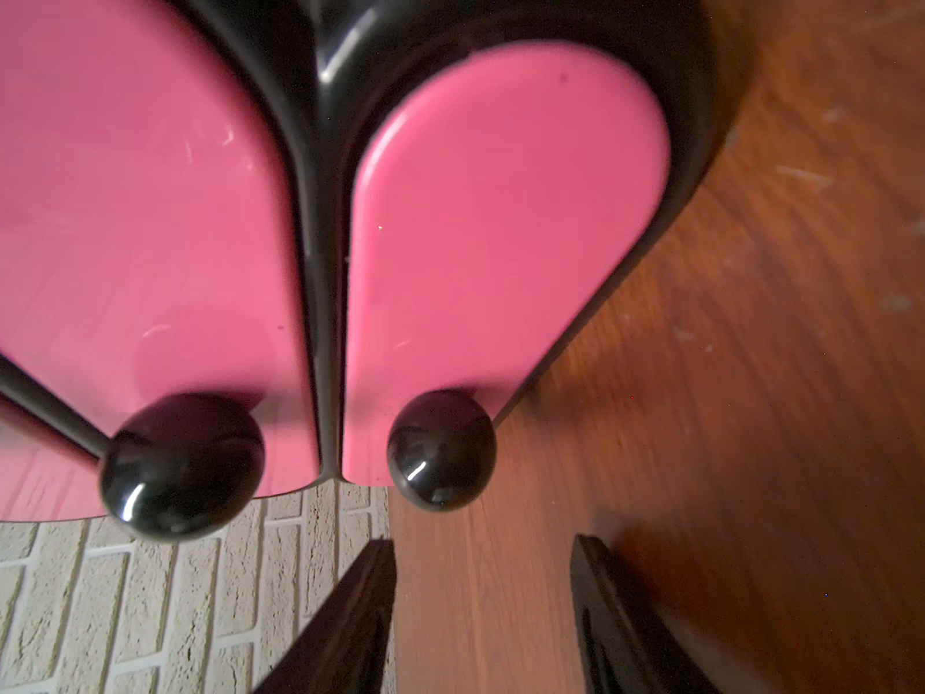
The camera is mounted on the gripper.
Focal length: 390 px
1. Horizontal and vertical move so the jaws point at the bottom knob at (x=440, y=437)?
Left by 13 mm and up by 26 mm
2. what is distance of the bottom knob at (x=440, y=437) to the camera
95 mm
